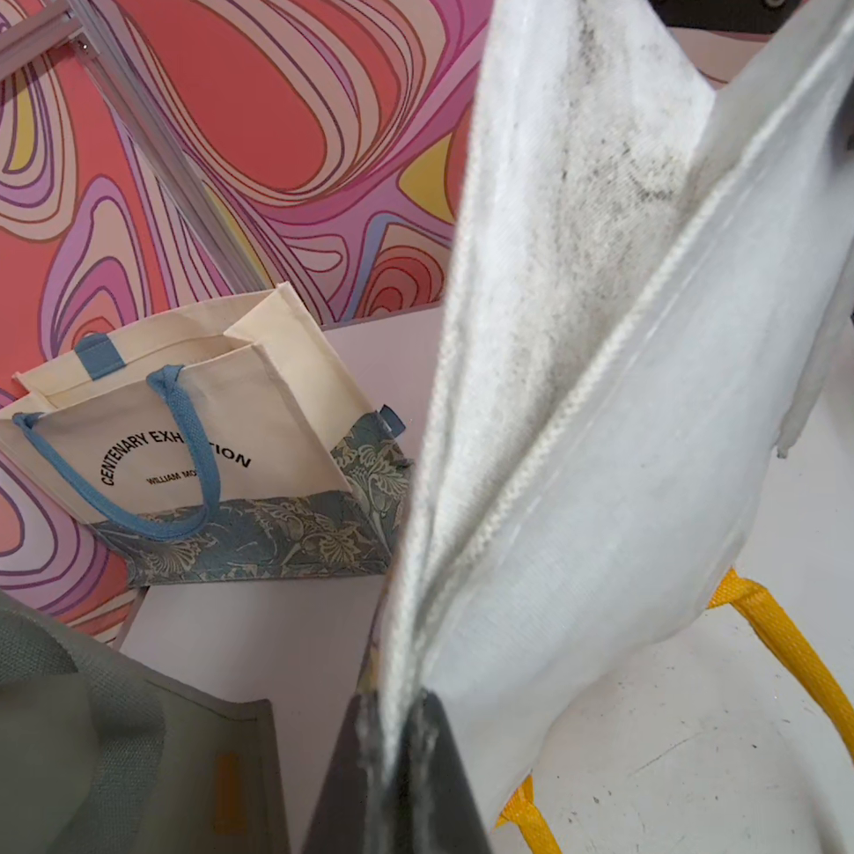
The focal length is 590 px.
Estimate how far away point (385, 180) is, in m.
0.761
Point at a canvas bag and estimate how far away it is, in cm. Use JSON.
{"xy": [200, 432], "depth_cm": 48.1}
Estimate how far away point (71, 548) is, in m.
0.646
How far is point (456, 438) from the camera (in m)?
0.089
